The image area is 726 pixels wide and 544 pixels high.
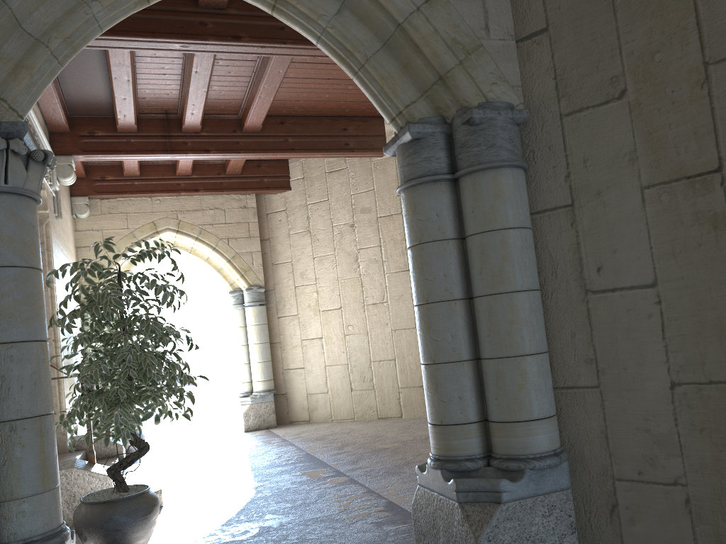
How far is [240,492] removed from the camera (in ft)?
14.2

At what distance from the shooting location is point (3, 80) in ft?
6.47

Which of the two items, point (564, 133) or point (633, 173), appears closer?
point (633, 173)

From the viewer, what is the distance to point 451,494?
229cm

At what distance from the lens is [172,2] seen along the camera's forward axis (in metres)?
3.93

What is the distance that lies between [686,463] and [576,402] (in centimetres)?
42

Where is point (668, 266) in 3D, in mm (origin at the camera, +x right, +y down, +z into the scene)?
(1032, -117, 2123)

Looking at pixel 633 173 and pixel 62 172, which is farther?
pixel 62 172

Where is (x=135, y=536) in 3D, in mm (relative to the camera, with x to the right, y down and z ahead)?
(-1101, 1141, 3044)

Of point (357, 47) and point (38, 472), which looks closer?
point (38, 472)

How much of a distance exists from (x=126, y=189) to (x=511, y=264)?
20.2 ft

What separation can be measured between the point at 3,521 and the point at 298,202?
6.37m

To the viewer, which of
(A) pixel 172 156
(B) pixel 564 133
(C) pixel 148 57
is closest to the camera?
(B) pixel 564 133

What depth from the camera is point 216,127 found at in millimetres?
6229

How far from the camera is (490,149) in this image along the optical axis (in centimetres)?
230

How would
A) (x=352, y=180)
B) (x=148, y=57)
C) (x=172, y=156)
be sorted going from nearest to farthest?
(x=148, y=57), (x=172, y=156), (x=352, y=180)

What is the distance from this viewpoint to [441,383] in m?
2.37

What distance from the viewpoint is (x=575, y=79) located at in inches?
91.4

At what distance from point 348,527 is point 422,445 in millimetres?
2215

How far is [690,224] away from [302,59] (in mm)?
3975

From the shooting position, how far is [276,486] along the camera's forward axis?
14.3ft

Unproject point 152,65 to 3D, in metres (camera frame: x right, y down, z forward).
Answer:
(-1.69, -1.90, 5.06)

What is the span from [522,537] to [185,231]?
631 cm
